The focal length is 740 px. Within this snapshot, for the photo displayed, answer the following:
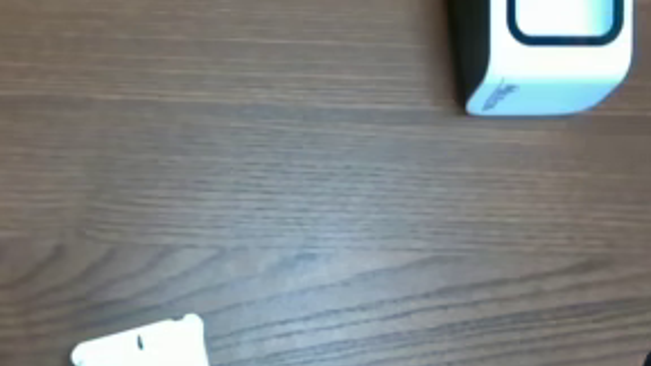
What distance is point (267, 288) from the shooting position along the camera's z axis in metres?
0.433

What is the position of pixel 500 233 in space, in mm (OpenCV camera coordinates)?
(106, 31, 474)

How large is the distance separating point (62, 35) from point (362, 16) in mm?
196

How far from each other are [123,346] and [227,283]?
0.074 meters

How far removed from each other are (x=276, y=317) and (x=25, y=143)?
18.0cm

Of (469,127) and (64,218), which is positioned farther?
(469,127)

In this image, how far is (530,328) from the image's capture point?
46.4cm

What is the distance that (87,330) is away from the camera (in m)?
0.404

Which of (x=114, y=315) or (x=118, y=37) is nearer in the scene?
(x=114, y=315)

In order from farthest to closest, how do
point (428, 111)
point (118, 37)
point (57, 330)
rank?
point (428, 111) > point (118, 37) > point (57, 330)

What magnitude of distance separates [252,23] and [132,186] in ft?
0.432

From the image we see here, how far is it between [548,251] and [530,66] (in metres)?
0.119

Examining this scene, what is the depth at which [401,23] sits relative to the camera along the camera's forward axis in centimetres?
49.3

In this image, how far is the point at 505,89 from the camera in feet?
1.475

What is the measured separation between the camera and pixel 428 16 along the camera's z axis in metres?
0.499

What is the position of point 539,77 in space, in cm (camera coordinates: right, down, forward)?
(12.2, -6.2, 44.1)

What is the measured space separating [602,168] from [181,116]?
10.78 inches

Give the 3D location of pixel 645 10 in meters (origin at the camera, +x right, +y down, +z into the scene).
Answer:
(0.223, -0.123, 0.538)

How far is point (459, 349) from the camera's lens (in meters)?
0.451

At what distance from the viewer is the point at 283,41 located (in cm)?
47.2

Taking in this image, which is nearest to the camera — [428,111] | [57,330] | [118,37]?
[57,330]

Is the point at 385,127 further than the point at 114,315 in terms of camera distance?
Yes

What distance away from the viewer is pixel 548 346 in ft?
1.520
